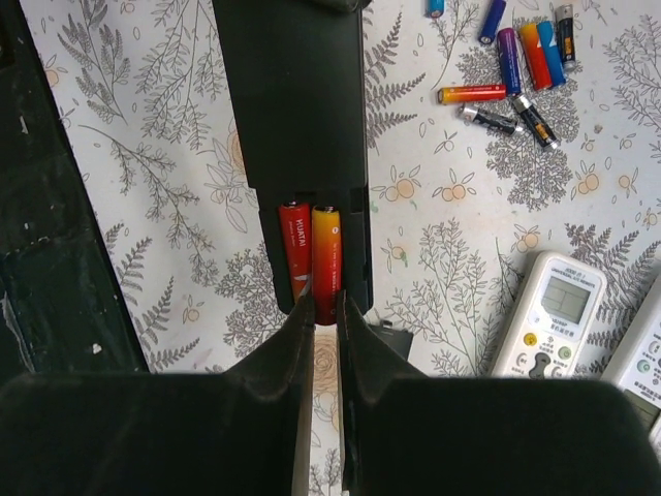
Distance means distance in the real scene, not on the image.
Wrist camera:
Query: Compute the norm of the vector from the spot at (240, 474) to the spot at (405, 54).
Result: 0.283 meters.
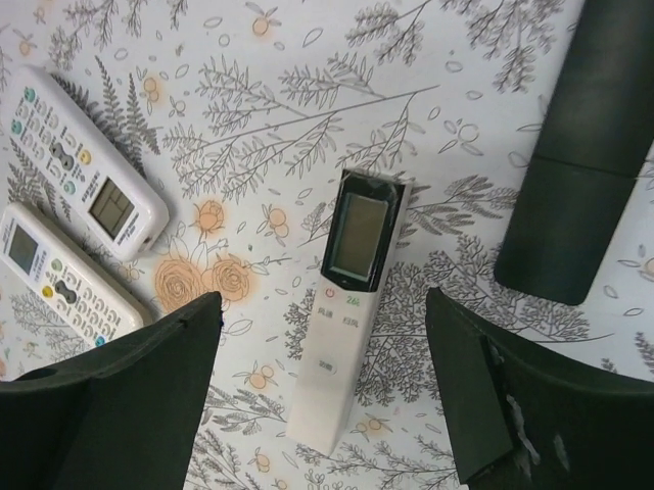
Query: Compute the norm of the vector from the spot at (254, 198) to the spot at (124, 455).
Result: 0.162 meters.
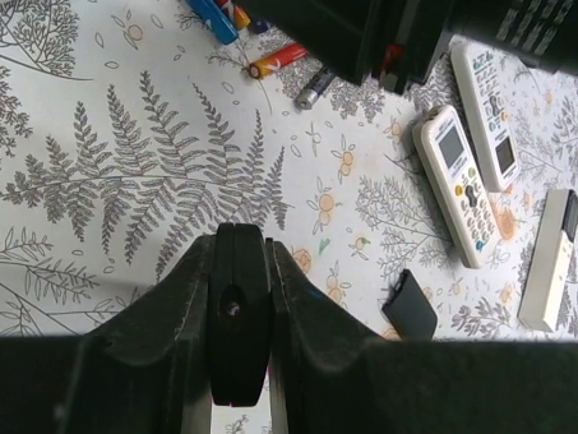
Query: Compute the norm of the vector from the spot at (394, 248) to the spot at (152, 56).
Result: 0.222 meters.
